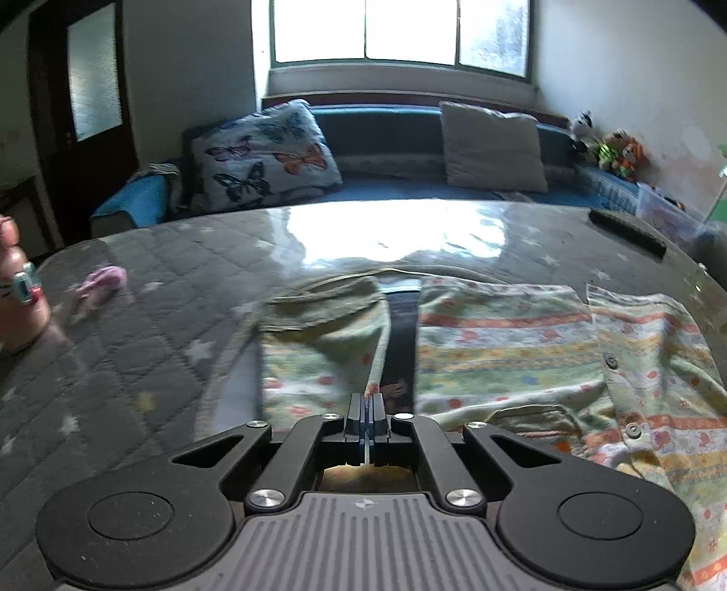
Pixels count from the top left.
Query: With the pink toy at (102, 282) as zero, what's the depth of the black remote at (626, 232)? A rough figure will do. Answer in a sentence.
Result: It's 14 centimetres farther away.
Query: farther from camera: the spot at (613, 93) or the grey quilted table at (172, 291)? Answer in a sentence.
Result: The spot at (613, 93) is the farther one.
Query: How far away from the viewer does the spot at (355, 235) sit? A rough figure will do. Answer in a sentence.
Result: That's 40 centimetres.
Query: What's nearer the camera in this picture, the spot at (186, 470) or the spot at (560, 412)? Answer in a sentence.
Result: The spot at (186, 470) is in front.
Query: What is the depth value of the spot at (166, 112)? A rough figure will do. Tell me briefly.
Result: Roughly 137 centimetres.
